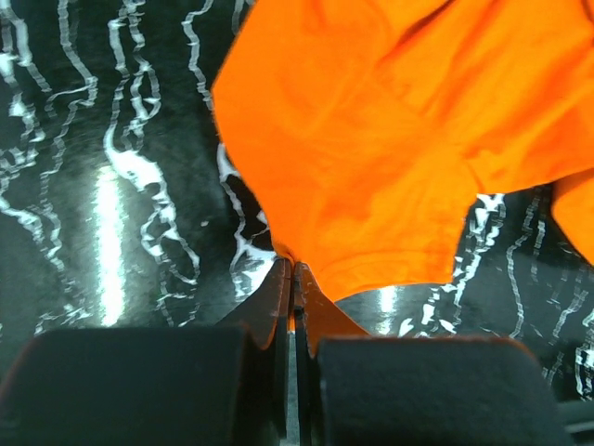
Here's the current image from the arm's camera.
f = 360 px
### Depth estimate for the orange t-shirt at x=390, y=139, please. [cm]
20.6 centimeters from the camera.

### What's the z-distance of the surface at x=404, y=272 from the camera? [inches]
Somewhere near 8.8 inches.

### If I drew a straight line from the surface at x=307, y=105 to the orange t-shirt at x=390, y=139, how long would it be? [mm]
Estimated: 54 millimeters.

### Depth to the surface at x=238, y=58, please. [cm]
Roughly 17.5 centimeters.

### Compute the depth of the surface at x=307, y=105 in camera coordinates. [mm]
185 millimeters, roughly.

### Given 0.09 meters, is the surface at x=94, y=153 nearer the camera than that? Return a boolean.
false

